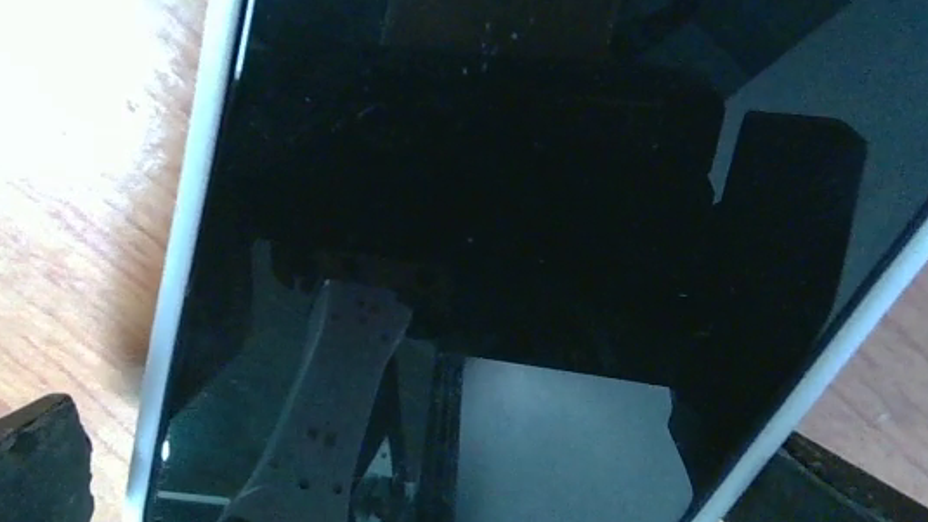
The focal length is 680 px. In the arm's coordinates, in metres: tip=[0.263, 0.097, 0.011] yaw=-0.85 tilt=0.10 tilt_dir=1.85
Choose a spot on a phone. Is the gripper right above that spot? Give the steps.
Phone: at (569, 160)
Going straight down, the gripper lands at: (409, 432)
Offset right in the picture ≈ 0.017 m
Offset up in the picture ≈ 0.044 m
Picture right, in the arm's axes = (cos(yaw), sin(yaw)) = (cos(-0.85), sin(-0.85)) = (0.660, -0.751)
Picture up, in the arm's axes = (-sin(yaw), cos(yaw)) = (0.751, 0.660)
Move = offset right × picture right + offset up × picture up = 0.017 × (0.660, -0.751) + 0.044 × (0.751, 0.660) = (0.044, 0.016) m
Target = tip + move = (0.263, 0.097) + (0.044, 0.016) = (0.307, 0.113) m
Distance to move = √(0.044² + 0.016²) = 0.047 m
Lined up (within 0.02 m)? 0.047 ≥ 0.02, so no
